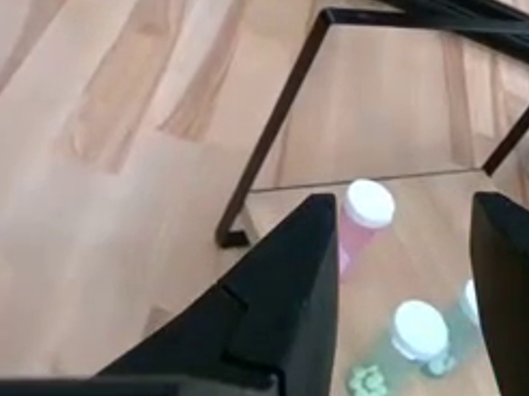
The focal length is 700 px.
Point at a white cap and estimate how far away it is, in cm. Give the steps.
Pixel: (422, 328)
Edge pixels: (420, 302), (420, 360)
Apparent size = 360 - 302 = 58 px
True size ≈ 2.5 cm
Distance from the camera = focal length * true size / apparent size = 700 * 2.5 / 58 = 30.2 cm
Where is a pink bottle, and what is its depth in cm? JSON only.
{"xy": [368, 203], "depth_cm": 34.8}
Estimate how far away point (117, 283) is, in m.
0.377
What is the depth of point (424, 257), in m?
0.423
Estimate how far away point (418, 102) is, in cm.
61.6
